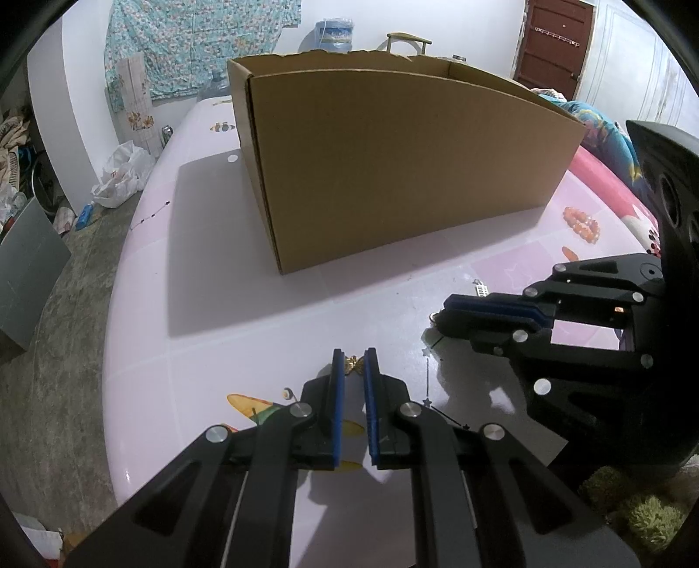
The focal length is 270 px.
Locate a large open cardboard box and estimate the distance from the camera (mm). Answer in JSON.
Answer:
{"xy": [392, 174], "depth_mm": 126}

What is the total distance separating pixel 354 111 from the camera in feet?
0.29

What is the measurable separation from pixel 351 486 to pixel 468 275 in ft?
0.47

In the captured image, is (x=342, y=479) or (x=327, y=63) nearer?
(x=342, y=479)

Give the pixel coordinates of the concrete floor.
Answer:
(52, 328)

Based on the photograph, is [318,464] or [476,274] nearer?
[318,464]

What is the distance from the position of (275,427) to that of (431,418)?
0.04m

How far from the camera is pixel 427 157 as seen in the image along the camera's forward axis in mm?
124

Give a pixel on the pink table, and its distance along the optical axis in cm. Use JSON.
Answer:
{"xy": [196, 284], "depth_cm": 14.8}

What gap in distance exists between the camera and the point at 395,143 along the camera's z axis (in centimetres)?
11.0

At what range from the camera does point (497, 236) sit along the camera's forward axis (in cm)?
19.2

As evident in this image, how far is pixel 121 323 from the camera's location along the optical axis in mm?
128

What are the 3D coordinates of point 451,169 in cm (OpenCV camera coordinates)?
(6.0, -7.3, 13.8)

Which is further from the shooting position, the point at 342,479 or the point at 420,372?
the point at 420,372

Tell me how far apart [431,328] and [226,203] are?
0.595 ft

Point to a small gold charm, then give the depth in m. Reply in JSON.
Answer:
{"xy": [354, 365], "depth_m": 0.128}

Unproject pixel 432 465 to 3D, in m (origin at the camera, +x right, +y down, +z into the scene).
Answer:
(0.020, 0.041, 0.053)

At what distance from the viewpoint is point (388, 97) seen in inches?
3.47

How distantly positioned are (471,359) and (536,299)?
0.05 meters

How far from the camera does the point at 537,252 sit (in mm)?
187

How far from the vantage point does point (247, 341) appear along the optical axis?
131mm
